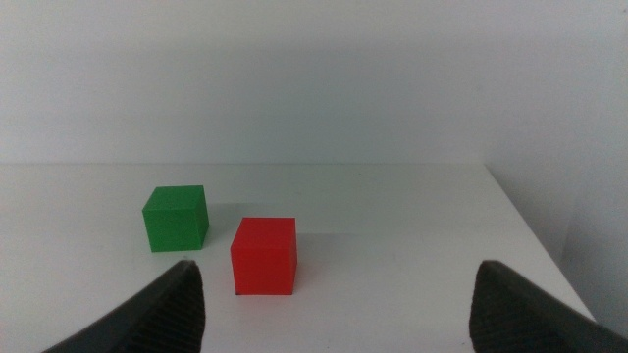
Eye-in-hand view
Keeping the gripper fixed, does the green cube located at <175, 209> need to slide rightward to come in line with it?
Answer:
yes
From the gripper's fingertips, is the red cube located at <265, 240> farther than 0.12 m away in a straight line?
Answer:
yes
